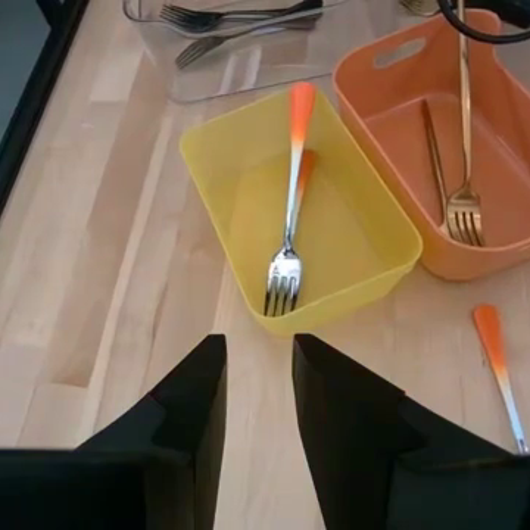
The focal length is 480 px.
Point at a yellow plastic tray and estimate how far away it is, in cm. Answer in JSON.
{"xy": [358, 242], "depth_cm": 39.9}
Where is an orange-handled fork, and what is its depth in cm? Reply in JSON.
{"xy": [283, 292], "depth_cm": 37.3}
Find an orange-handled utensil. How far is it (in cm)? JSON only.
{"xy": [485, 311], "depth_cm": 35.4}
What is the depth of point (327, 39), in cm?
50.9
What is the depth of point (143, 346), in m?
0.40
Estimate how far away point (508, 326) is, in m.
0.35
